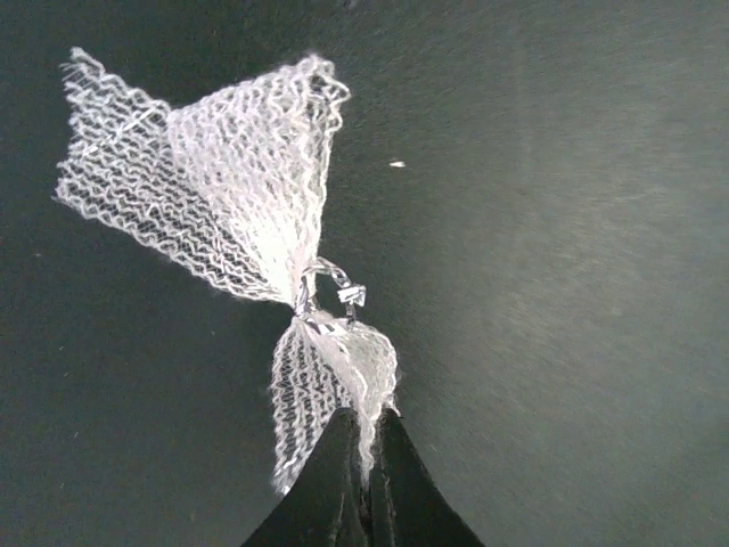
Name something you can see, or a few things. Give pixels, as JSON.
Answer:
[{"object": "white mesh bow", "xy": [228, 193]}]

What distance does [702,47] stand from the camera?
96 mm

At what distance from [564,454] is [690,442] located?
0.105 feet

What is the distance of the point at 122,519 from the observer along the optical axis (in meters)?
0.122

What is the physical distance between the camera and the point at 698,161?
0.101 meters

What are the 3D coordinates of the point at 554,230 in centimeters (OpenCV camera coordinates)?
(4.4, -1.1, 10.4)

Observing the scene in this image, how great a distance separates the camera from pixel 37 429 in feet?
0.386

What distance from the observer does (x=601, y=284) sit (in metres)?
0.106

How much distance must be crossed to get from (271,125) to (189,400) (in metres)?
0.072

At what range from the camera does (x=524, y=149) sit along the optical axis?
10.1cm

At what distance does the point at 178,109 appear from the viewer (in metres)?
0.100

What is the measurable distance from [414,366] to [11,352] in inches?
4.07

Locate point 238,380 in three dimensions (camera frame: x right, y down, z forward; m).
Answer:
(-0.032, 0.026, 0.113)

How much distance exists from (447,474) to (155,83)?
0.119 m

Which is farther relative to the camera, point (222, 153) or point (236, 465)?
point (236, 465)

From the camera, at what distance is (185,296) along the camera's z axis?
0.359ft
